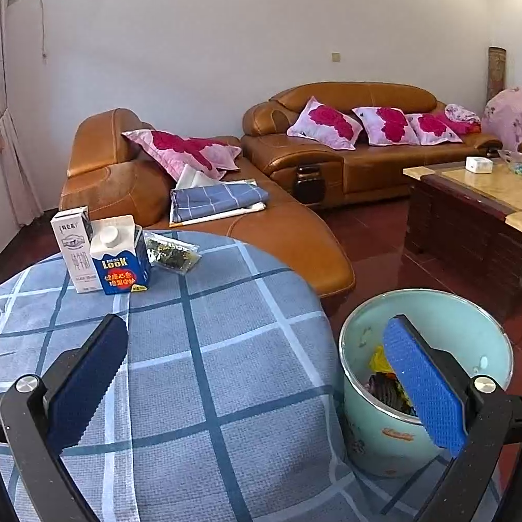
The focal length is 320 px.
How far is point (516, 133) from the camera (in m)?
2.506
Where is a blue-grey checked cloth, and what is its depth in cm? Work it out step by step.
Position in the image: (192, 202)
Edges: (173, 206), (268, 194)
Apparent size = sqrt((268 - 173)^2 + (206 - 194)^2) = 96 px
Physical size: about 37.7 cm
Depth = focal length * physical size / apparent size = 320 * 37.7 / 96 = 125.7 cm
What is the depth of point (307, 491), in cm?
19.1
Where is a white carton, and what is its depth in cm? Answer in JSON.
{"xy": [71, 226], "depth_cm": 41.5}
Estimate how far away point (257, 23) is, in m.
2.366
